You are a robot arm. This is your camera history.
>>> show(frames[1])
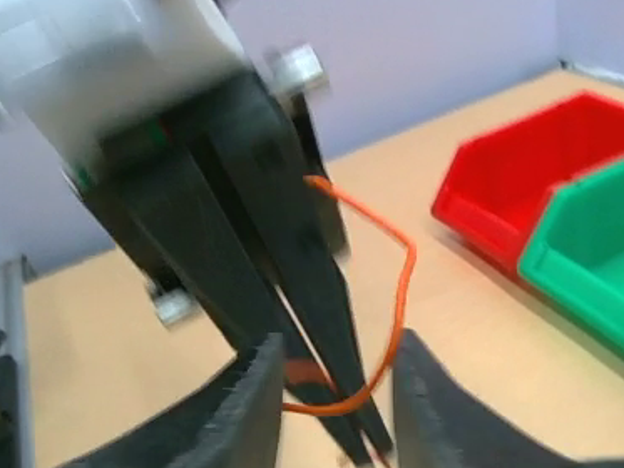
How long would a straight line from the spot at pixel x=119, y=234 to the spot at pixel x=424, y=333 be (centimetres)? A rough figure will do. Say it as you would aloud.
thirty-two centimetres
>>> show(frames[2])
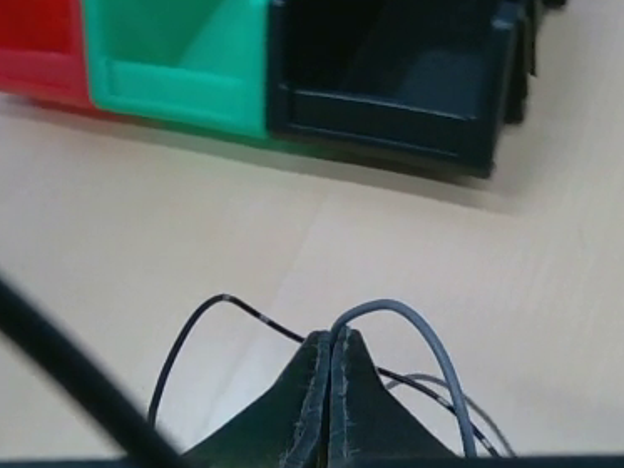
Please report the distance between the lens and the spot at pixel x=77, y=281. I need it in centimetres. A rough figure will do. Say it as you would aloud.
thirty-seven centimetres
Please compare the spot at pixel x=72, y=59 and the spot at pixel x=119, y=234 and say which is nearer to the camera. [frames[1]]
the spot at pixel x=72, y=59
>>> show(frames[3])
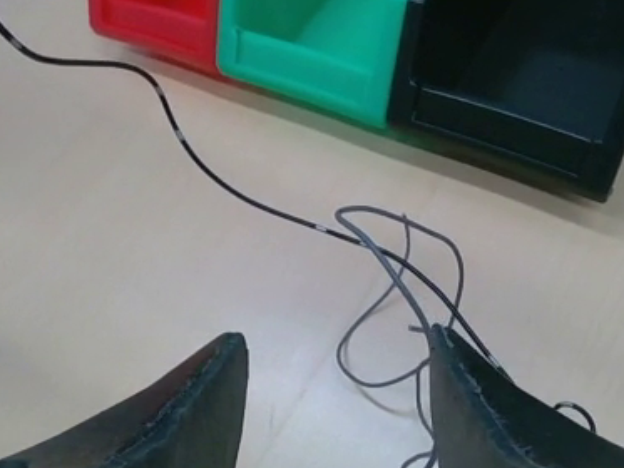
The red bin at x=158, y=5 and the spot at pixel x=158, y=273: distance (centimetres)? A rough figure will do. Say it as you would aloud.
eighteen centimetres
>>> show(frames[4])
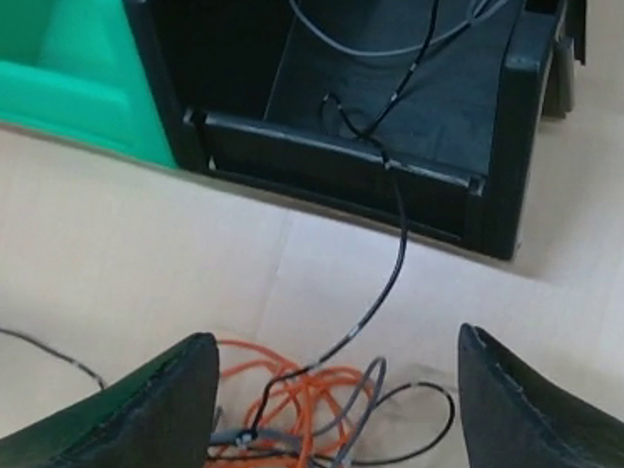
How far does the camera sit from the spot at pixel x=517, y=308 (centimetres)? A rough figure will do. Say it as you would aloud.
twenty-one centimetres
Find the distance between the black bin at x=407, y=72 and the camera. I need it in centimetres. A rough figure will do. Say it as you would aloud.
twenty-four centimetres
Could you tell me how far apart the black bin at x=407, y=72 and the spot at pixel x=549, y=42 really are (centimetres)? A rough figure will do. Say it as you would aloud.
nine centimetres
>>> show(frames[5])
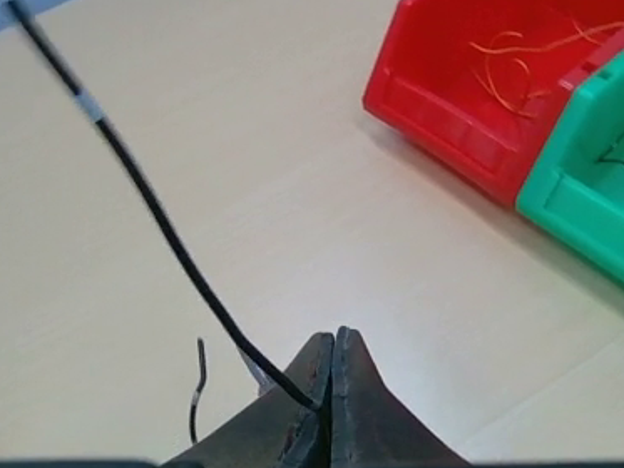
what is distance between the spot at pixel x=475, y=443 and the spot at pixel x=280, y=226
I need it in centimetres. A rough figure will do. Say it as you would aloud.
seventeen centimetres
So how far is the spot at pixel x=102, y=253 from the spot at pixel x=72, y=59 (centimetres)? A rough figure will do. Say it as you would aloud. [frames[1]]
sixty centimetres
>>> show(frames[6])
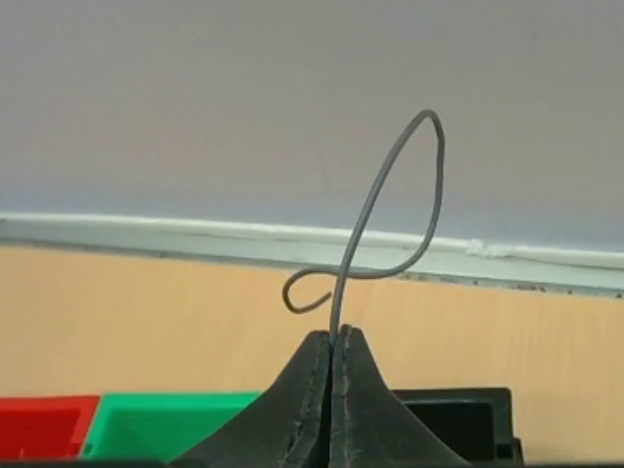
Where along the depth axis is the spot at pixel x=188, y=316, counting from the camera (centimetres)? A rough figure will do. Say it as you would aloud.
fifty-three centimetres
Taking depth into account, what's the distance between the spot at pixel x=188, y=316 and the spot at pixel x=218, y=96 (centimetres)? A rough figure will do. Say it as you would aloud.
eighteen centimetres
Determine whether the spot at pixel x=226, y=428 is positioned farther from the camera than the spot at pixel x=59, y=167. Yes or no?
no
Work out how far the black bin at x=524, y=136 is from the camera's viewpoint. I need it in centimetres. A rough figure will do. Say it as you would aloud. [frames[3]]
thirty-one centimetres
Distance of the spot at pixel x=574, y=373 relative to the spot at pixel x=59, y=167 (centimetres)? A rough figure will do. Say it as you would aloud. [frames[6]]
forty-seven centimetres
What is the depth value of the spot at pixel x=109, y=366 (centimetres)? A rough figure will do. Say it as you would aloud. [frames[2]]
thirty-three centimetres
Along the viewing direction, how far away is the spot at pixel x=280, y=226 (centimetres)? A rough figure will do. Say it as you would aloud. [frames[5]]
thirty-nine centimetres
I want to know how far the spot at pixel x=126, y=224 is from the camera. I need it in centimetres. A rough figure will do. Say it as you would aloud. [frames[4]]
twenty-eight centimetres
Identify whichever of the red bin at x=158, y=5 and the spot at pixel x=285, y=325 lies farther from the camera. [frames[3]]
the red bin at x=158, y=5
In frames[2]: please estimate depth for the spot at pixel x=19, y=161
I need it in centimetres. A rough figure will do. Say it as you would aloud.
forty-four centimetres
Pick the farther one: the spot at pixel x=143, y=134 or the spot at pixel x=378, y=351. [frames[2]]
the spot at pixel x=143, y=134
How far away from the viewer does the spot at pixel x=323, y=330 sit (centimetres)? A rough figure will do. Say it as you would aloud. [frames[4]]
twenty-four centimetres
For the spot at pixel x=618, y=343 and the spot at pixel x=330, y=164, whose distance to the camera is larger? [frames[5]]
the spot at pixel x=330, y=164
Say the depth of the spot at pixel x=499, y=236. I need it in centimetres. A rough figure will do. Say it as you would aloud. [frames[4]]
nineteen centimetres
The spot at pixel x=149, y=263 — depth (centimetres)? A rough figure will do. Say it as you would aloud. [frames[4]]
twenty-seven centimetres
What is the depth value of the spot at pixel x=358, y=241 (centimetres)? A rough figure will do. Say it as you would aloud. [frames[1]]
sixty-one centimetres
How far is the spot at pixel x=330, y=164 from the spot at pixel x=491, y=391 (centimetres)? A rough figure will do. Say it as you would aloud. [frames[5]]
eighteen centimetres
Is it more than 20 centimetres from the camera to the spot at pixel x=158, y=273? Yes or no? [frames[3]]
yes
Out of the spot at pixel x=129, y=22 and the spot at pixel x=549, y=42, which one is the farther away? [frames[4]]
the spot at pixel x=129, y=22
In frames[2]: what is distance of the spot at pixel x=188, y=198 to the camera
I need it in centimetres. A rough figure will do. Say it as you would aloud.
thirty-eight centimetres
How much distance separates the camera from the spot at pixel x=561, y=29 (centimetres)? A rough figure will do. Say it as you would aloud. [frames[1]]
eighty-nine centimetres
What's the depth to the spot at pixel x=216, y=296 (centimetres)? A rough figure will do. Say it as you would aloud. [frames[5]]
thirty-seven centimetres
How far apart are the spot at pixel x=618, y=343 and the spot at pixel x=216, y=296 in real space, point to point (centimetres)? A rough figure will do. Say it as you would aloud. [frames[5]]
twenty-one centimetres
